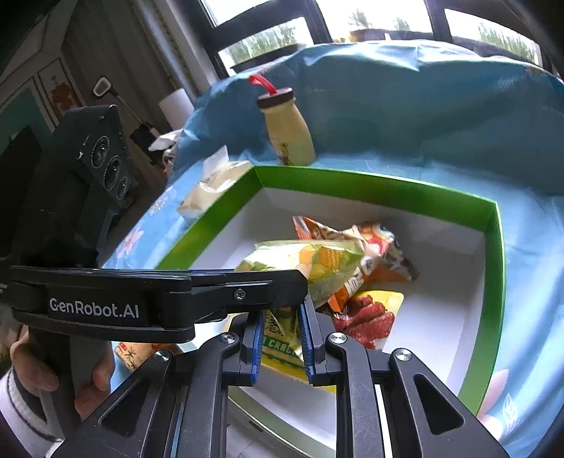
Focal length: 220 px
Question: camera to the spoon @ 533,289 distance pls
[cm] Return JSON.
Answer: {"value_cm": null}

Question: Where in the image can you see a red sausage packet? Return JSON.
Answer: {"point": [367, 317]}

Question: Can you see the box? Return JSON.
Answer: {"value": true}

